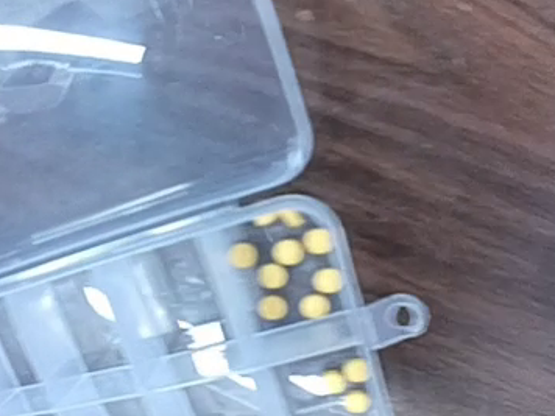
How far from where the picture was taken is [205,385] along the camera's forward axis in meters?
0.121

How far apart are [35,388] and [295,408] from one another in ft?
0.230

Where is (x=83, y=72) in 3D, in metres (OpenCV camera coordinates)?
(-0.047, -0.033, 0.120)

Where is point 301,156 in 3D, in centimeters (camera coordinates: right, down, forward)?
(0.5, -1.1, 11.7)

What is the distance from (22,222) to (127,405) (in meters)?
0.055

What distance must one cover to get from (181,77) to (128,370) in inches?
2.78

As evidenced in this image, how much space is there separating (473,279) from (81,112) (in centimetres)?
10.3

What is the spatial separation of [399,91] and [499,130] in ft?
0.083

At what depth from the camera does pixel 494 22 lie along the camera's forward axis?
0.111 meters

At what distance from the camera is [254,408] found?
121 mm

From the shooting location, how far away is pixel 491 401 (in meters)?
0.126

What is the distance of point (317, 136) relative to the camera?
11.8 centimetres

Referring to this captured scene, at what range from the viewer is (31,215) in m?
0.127

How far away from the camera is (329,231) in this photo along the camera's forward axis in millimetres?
110

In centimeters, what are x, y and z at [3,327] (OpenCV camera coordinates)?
(-7.6, 3.2, 13.1)

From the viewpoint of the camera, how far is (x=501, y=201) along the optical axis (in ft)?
0.385

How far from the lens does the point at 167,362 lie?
0.378 ft
